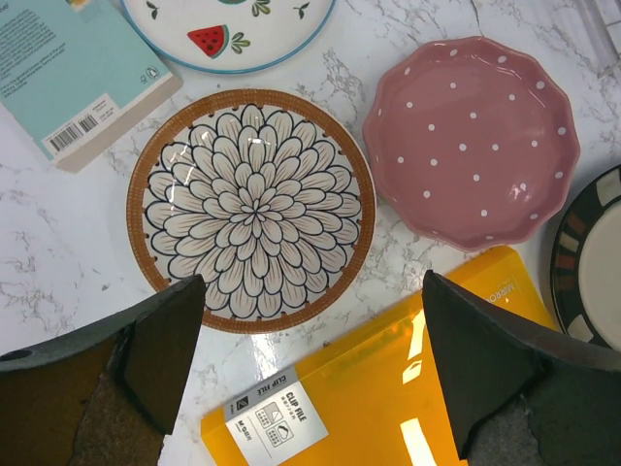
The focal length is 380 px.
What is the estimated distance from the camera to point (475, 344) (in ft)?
0.324

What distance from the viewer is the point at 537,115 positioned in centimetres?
35.7

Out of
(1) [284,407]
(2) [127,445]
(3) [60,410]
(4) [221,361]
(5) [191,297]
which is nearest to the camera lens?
(3) [60,410]

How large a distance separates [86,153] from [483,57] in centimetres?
37.5

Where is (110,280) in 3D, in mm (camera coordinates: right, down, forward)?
(-185, 41, 340)

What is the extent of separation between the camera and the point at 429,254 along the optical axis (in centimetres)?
35.4

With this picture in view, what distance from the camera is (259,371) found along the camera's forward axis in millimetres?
339

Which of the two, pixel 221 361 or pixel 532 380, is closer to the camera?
pixel 532 380

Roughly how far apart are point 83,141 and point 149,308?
0.943ft

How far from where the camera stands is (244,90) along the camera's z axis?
32.3 cm

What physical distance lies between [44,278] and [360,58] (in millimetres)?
356

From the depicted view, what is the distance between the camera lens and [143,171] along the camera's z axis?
315mm

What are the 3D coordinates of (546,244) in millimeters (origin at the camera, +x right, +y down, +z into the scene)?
(219, 9, 358)

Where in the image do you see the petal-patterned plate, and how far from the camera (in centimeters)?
(250,208), 34.0 centimeters

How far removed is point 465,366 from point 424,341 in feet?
0.808

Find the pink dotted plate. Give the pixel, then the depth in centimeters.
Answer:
[473,141], 35.4 centimeters

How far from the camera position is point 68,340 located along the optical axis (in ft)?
0.273

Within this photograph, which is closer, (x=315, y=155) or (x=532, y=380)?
(x=532, y=380)

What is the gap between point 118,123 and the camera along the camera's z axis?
1.098ft
